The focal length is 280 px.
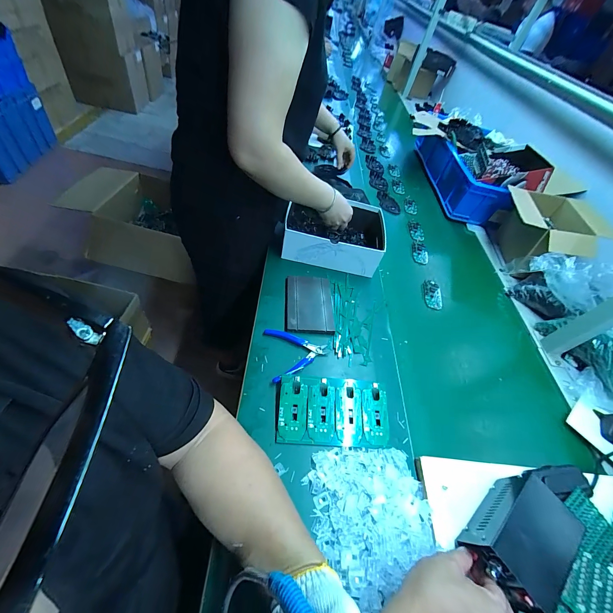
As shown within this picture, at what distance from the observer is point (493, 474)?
458mm

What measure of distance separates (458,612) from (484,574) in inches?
3.46

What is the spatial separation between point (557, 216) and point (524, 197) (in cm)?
12.9

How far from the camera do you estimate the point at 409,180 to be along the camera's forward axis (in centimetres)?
122.6

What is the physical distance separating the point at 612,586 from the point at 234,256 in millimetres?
863

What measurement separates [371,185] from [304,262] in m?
0.579

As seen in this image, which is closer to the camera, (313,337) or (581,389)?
(313,337)

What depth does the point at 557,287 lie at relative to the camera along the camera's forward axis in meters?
0.704

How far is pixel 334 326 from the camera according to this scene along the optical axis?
1.909 ft

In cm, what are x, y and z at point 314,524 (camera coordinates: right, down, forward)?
(1.1, 29.8, 38.5)

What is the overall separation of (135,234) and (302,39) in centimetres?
89.5

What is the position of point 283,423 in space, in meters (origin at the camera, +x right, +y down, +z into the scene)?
(-0.036, 0.187, 0.449)

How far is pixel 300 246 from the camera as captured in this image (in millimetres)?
648

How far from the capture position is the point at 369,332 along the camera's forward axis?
0.609m

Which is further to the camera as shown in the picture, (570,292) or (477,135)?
(477,135)

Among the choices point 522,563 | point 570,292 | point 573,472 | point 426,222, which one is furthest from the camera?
point 426,222

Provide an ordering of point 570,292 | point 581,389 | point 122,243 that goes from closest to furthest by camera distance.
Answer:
point 581,389 → point 570,292 → point 122,243

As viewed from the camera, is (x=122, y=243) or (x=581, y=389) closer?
(x=581, y=389)

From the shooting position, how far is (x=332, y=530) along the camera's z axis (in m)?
0.382

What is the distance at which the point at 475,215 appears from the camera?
1005mm

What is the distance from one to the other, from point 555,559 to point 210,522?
432mm

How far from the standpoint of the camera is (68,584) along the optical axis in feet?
0.648

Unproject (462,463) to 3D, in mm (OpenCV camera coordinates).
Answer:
(259, 261, 468)
